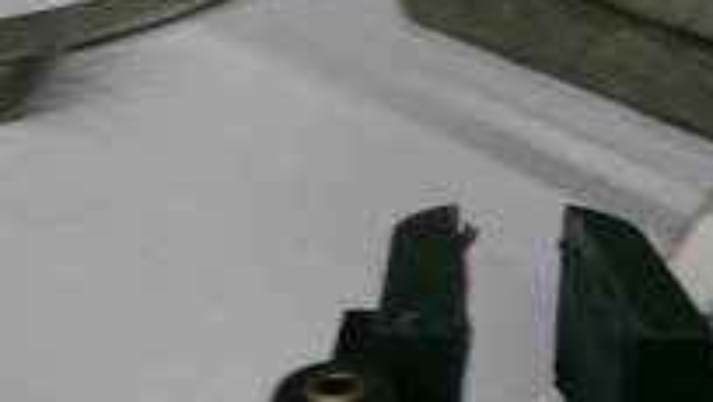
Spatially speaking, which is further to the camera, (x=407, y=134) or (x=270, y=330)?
(x=407, y=134)

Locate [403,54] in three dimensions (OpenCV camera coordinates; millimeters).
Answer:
(14, -43, 222)

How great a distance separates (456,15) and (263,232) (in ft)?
0.264

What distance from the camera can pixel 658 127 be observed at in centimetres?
18.7

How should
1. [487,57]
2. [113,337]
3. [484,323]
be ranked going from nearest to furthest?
[484,323]
[113,337]
[487,57]

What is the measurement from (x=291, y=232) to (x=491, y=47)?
7.6 cm

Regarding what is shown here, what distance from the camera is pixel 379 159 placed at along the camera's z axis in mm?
202

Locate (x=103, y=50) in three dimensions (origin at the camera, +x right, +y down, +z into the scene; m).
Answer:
(-0.080, -0.048, 0.254)

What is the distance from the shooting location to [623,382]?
0.231 ft

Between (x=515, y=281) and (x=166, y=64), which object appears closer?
(x=515, y=281)

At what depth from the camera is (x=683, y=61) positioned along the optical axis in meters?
0.168

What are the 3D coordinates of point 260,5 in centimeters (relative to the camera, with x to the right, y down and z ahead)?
(-3.0, -6.3, 24.8)

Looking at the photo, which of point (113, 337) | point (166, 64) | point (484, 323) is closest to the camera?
point (484, 323)

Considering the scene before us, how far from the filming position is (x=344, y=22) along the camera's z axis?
235mm

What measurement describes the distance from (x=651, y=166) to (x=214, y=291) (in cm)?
11.2

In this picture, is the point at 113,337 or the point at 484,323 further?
the point at 113,337

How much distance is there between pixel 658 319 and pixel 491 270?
10.4 cm

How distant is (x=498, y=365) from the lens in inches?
6.35

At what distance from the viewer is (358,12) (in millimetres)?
237

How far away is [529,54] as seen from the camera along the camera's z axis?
20.3 centimetres

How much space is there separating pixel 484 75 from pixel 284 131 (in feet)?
0.189

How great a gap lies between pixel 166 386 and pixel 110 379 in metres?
0.015

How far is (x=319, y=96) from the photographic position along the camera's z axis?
22.0cm
